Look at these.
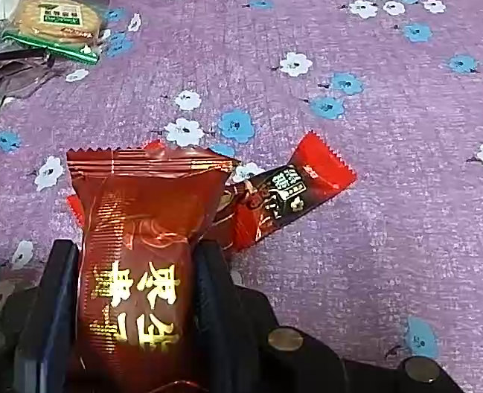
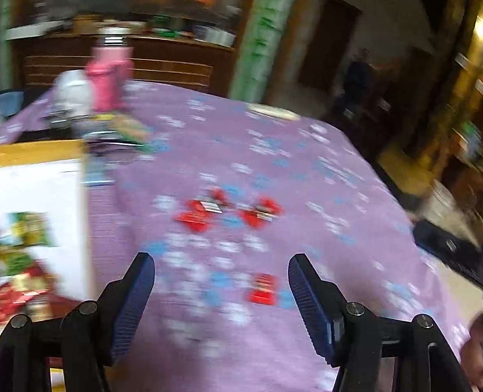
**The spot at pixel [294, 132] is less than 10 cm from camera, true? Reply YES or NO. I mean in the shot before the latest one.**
NO

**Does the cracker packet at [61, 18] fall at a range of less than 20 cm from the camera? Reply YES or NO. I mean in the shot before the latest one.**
NO

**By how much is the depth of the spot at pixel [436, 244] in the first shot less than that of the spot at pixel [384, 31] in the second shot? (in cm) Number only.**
359.6

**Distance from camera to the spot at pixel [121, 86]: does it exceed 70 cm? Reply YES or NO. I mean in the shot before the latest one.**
NO

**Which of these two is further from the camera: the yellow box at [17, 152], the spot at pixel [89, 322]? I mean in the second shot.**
yellow box at [17, 152]

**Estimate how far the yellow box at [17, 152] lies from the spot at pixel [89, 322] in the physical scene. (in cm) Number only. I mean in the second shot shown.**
35.1

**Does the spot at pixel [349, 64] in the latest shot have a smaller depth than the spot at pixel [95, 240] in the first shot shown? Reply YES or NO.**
NO

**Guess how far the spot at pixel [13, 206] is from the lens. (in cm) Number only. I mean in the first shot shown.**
24.3

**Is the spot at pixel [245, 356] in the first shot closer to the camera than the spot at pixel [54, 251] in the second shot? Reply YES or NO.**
YES

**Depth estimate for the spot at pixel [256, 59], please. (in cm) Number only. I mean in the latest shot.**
129.5

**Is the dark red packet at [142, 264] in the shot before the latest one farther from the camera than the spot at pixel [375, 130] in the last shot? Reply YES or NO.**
NO

